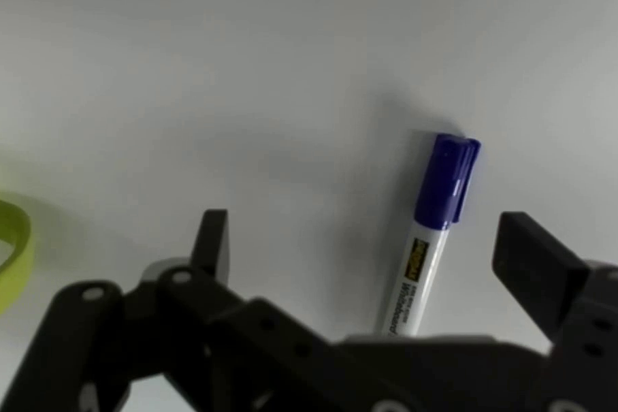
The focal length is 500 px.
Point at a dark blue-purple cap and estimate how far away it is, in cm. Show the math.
Position in the image: (454, 150)
Opposite edges: (432, 229), (459, 137)
Size in pixels = sqrt((459 - 432)^2 + (229 - 137)^2) = 96 px
Actual size ≈ 3.9 cm
Depth = focal length * actual size / size in pixels = 500 * 3.9 / 96 = 20.3 cm
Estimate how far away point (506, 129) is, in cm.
20.4
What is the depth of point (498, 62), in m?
0.20
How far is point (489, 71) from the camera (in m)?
0.20
